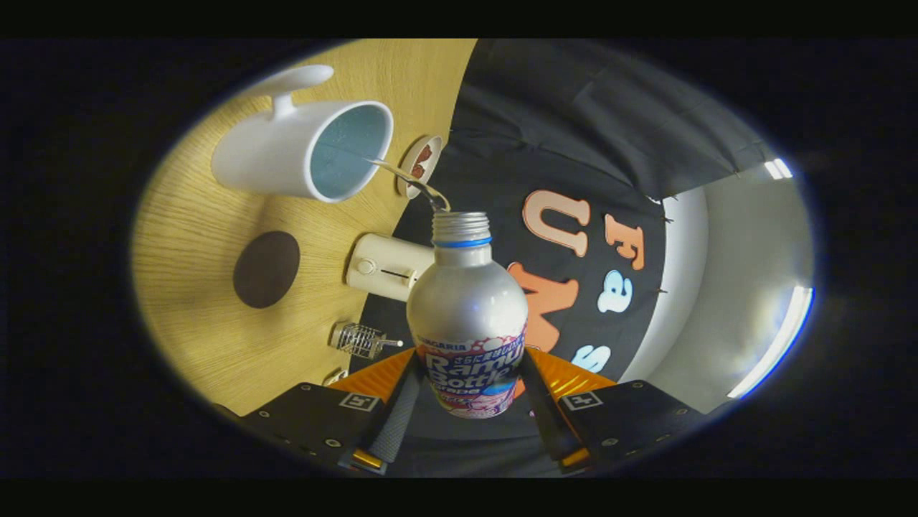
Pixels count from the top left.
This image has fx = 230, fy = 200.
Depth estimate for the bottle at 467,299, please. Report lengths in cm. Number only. 10.3
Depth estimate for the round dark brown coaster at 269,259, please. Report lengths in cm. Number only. 18.2
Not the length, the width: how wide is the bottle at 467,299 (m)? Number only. 0.061
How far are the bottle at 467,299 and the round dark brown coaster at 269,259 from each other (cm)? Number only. 22.2
